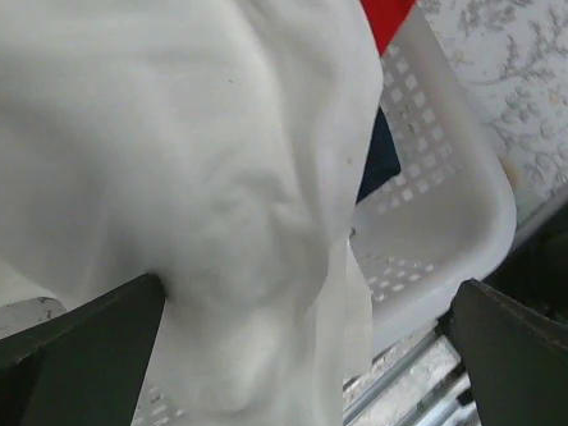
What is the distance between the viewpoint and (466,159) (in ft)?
0.83

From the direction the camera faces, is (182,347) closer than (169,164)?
No

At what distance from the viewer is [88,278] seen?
158 mm

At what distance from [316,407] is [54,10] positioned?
0.446ft

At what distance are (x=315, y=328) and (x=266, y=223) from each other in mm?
37

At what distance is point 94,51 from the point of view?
0.432 ft

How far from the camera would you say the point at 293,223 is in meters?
0.15

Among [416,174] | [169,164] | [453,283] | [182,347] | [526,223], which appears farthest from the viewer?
[526,223]

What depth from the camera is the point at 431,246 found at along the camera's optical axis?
267 mm

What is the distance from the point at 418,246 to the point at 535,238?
0.13 metres

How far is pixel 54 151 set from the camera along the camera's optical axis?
140 mm

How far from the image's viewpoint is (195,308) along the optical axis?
0.498 feet

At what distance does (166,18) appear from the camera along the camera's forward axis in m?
0.13

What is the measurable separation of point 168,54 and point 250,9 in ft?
0.08

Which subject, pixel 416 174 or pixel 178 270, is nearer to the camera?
pixel 178 270

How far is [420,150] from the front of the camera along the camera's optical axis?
0.902ft

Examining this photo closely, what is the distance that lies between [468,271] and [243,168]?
144mm

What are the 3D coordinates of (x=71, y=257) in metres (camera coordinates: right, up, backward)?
(-0.065, -0.014, -0.156)

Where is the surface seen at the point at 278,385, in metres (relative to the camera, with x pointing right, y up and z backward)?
(-0.002, -0.055, -0.155)

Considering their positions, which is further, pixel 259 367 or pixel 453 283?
pixel 453 283

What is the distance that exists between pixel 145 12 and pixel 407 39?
0.17 m

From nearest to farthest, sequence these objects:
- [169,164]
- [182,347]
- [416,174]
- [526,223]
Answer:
1. [169,164]
2. [182,347]
3. [416,174]
4. [526,223]

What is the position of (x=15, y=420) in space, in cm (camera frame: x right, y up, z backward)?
(-4.3, -3.4, -8.1)
